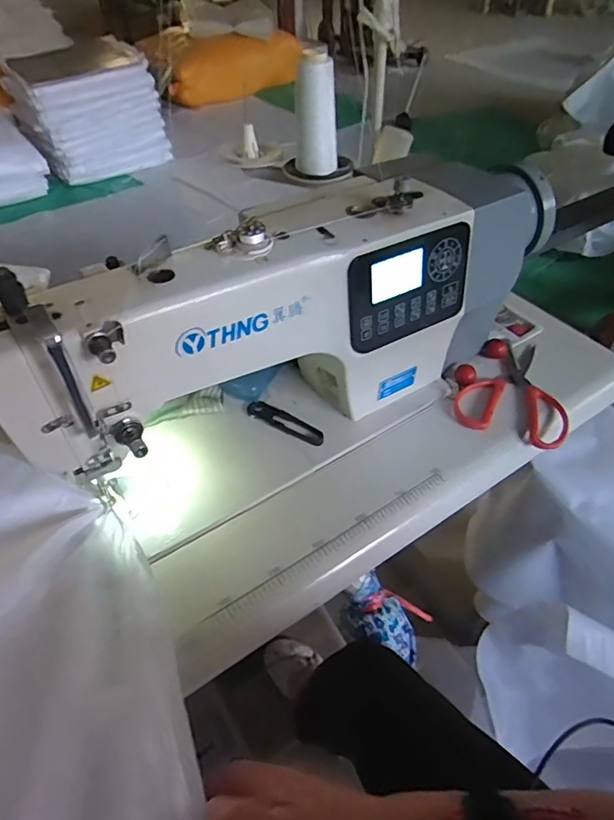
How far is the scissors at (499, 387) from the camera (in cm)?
67.2
